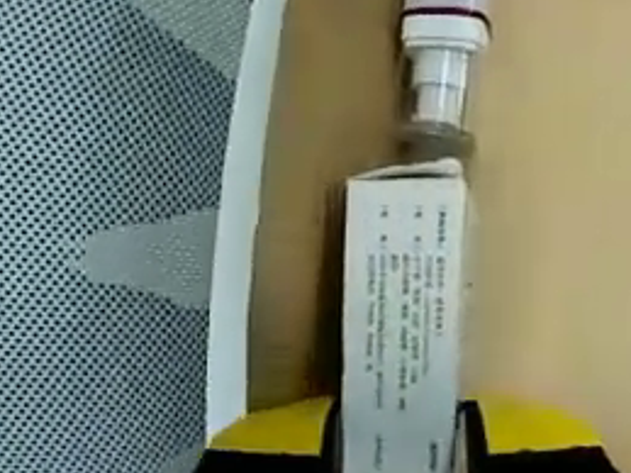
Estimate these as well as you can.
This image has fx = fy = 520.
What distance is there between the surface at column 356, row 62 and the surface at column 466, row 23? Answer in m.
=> 0.042 m
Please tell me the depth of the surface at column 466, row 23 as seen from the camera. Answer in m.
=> 0.144 m
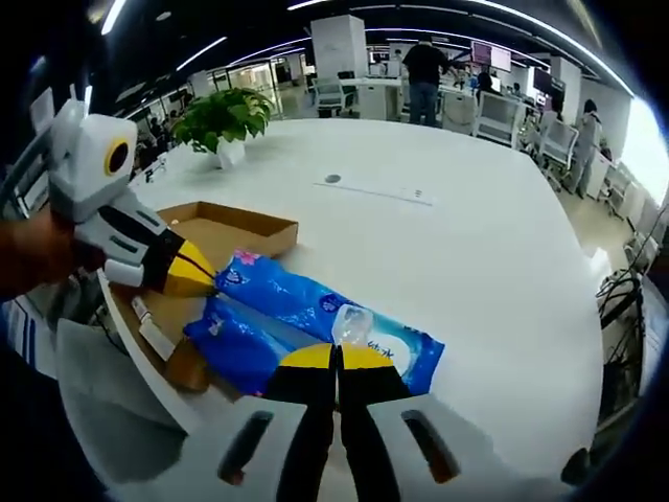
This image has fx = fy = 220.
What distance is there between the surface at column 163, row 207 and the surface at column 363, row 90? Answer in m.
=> 2.953 m
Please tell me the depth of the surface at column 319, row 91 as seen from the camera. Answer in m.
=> 2.776 m
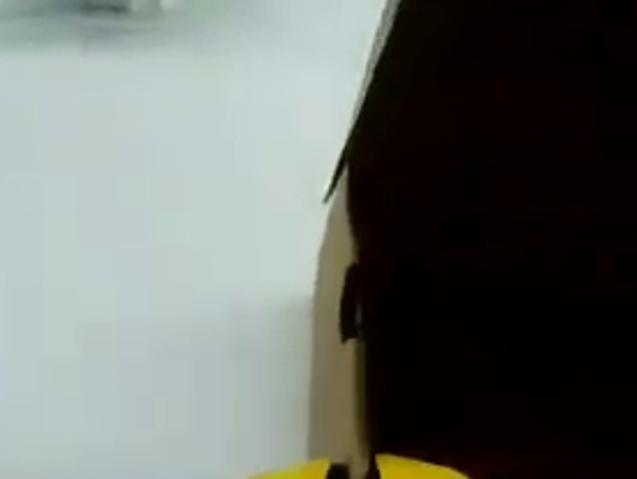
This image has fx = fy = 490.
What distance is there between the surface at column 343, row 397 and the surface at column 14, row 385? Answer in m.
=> 0.163 m
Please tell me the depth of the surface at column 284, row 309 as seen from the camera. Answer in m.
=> 0.247 m
